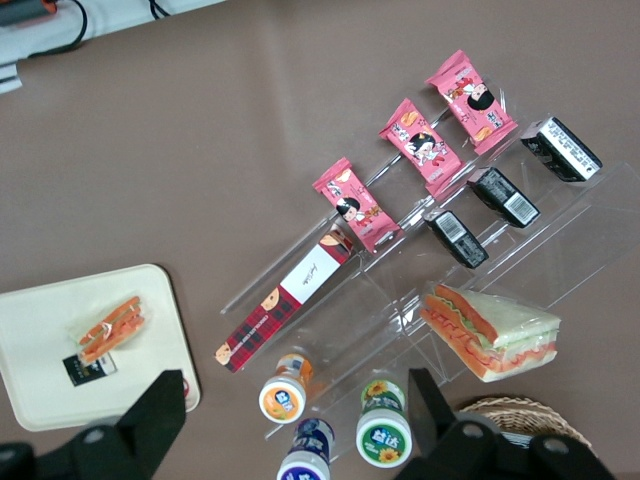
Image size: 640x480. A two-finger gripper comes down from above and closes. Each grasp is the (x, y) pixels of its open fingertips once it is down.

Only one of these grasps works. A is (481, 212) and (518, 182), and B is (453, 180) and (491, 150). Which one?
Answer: A

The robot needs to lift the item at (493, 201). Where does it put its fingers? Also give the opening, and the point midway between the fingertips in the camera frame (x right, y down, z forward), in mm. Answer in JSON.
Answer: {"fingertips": [[482, 214], [516, 181]], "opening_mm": 52, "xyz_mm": [202, -49, 444]}

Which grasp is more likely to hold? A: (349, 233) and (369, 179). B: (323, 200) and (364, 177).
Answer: B

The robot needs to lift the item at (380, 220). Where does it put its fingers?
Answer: [[317, 198], [380, 193]]

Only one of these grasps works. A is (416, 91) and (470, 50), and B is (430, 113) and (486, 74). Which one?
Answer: B

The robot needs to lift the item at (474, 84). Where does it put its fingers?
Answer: [[443, 129], [486, 77]]

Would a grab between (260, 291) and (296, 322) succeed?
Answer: Yes

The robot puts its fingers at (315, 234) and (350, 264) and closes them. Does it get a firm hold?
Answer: No

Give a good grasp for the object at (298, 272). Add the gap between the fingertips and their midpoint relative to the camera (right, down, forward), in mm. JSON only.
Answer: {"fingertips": [[268, 284], [300, 315]], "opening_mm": 62, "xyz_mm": [-55, 83, 533]}

